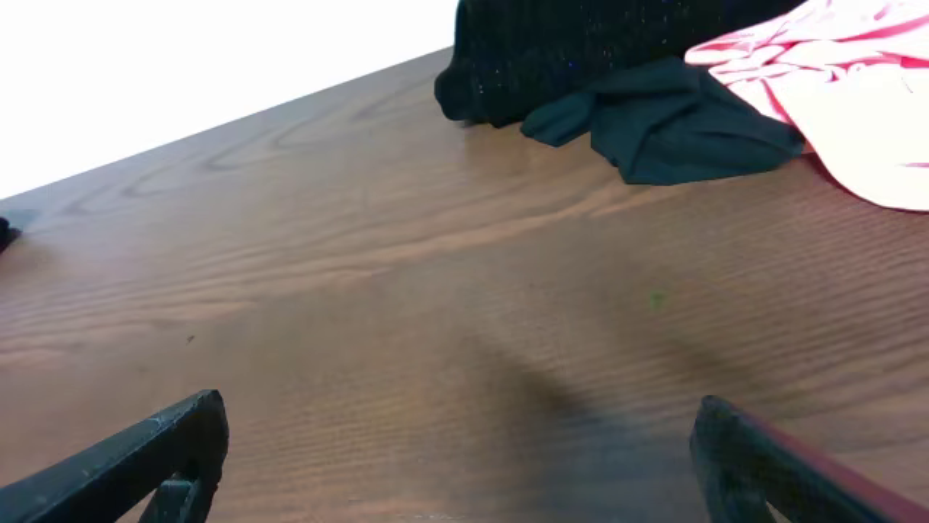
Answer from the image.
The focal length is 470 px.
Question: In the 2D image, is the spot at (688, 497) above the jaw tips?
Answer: no

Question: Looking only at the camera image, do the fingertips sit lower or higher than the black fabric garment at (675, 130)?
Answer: lower

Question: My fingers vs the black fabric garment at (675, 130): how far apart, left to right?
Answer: 0.146 m right

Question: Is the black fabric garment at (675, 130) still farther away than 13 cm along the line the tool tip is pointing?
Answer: yes

